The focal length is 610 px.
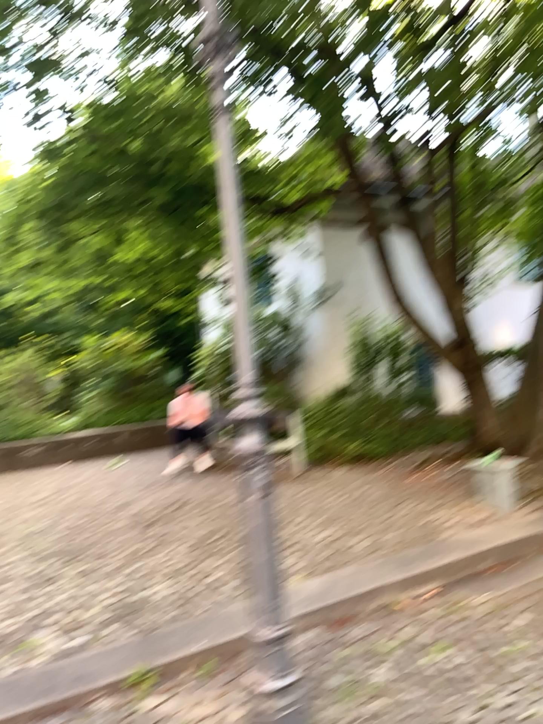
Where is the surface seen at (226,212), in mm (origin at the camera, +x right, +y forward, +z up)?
(-154, 2121, 497)

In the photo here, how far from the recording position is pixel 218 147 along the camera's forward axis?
2.14 meters

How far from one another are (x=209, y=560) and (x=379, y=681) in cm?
175

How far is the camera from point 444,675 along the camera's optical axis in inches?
105

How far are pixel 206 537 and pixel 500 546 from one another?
219 cm

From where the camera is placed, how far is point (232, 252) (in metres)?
2.19

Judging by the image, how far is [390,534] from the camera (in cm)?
458

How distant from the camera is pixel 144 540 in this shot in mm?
4699

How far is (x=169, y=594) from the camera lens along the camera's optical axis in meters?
3.57

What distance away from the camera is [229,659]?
288 cm

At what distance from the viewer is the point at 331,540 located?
450 centimetres

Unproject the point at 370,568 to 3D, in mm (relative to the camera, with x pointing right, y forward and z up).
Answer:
(647, 3910, -1384)

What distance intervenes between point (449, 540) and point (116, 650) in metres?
2.55

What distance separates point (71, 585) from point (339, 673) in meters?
1.91

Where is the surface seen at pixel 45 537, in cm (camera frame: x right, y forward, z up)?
(-185, 498, -151)

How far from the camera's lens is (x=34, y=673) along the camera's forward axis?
2691 millimetres
